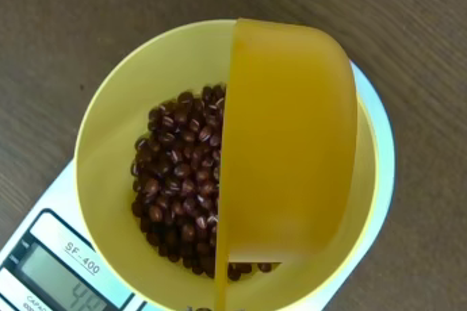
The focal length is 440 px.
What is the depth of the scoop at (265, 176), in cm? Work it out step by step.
Actual size: about 3.1 cm
Opposite edges: (221, 173), (349, 184)
Size in the image = sqrt((349 - 221)^2 + (184 - 173)^2) = 128 px
Distance from the camera = focal length * actual size / size in the image = 440 * 3.1 / 128 = 10.7 cm
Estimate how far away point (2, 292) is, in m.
0.24
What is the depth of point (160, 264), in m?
0.20
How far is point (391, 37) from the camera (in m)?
0.27
